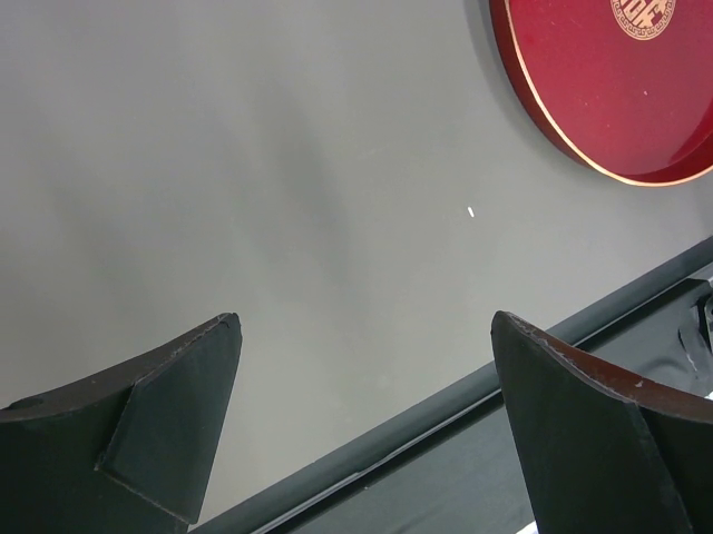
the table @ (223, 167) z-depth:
10.1 inches
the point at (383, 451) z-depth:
13.0 inches
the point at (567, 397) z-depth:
3.6 inches
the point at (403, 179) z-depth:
11.6 inches
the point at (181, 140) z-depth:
9.7 inches
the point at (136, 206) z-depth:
9.6 inches
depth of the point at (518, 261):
13.3 inches
